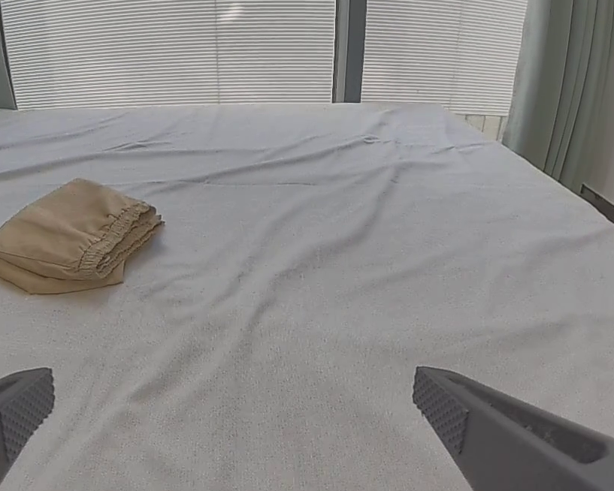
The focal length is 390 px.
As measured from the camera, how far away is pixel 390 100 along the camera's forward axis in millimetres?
1448

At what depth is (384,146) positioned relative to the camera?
99.4 centimetres

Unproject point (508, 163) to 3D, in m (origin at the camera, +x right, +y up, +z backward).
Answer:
(0.533, 0.197, -0.969)

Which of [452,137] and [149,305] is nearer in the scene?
[149,305]

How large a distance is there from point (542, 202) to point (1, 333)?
97.9 centimetres

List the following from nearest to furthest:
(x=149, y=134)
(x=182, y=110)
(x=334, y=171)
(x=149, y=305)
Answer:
(x=149, y=305) < (x=334, y=171) < (x=149, y=134) < (x=182, y=110)

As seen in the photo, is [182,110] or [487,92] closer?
[182,110]

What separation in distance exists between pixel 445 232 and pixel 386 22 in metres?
0.996

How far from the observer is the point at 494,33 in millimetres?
1337

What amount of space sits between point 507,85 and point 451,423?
5.649 ft

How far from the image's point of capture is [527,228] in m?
0.682

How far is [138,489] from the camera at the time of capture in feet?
0.935

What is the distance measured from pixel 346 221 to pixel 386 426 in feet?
1.217

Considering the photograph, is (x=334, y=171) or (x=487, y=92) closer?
(x=334, y=171)

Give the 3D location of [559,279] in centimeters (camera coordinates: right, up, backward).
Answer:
(38.5, -6.2, -55.9)

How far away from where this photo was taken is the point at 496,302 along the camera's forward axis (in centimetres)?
51.4

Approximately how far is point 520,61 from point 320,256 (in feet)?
4.410

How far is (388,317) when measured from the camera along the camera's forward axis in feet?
1.579

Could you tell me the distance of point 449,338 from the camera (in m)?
0.456

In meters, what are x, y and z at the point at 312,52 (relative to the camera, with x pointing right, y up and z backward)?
(0.039, 0.742, -1.397)

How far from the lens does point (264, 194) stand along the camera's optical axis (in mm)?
736

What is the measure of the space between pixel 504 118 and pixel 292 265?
141.4cm

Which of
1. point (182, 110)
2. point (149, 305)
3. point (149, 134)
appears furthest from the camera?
point (182, 110)
